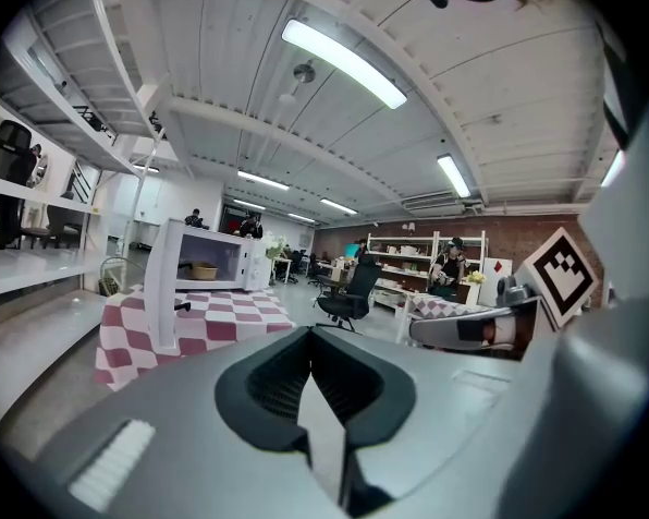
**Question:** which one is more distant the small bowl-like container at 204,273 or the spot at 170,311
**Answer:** the small bowl-like container at 204,273

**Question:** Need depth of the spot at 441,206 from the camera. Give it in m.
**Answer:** 3.383 m

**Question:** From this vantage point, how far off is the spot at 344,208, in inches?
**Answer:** 174.4 in

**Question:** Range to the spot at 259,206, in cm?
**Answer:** 469.1 cm

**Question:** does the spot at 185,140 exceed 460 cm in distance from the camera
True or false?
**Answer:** false

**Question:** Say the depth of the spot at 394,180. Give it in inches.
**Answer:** 126.5 in

